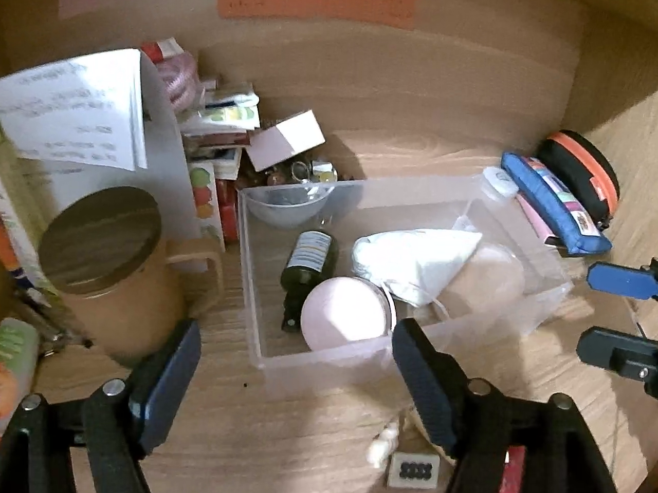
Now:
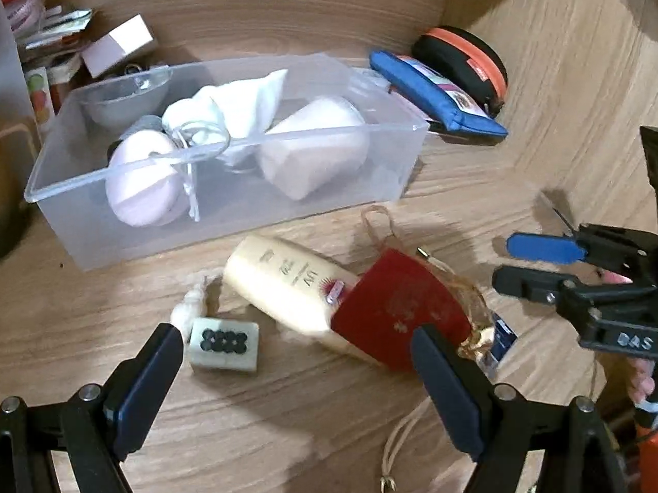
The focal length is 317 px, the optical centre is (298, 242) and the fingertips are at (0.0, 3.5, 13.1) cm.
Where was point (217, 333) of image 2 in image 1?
[412, 465]
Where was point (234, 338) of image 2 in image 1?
[423, 468]
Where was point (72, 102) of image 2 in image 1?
[245, 208]
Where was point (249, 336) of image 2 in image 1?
[433, 466]
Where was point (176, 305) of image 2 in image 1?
[375, 439]
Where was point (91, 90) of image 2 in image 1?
[260, 191]
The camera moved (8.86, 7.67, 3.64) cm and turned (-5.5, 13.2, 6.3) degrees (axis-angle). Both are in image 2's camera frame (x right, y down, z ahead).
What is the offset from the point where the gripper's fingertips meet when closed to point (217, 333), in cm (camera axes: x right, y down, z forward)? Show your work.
Same point in image 1: (412, 465)
Lens distortion: too large to triangulate
Depth by eye ≈ 14.9 cm
Right of the camera ≈ -4.0 cm
Down from the camera ≈ 4.5 cm
From the fingertips = (right, down, depth) - fingertips = (-4.0, 4.5, 14.9) - (0.0, 3.5, 13.1) = (-4.0, 1.0, 1.8) cm
Between the fingers? no
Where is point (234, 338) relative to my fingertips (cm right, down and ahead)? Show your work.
Same point in image 1: (423, 468)
Lens distortion: too large to triangulate
Depth by eye ≈ 14.9 cm
Right of the camera ≈ -3.2 cm
Down from the camera ≈ 4.7 cm
From the fingertips = (right, down, depth) - fingertips = (-3.2, 4.7, 14.9) - (0.0, 3.5, 13.1) = (-3.2, 1.2, 1.8) cm
Between the fingers? maybe
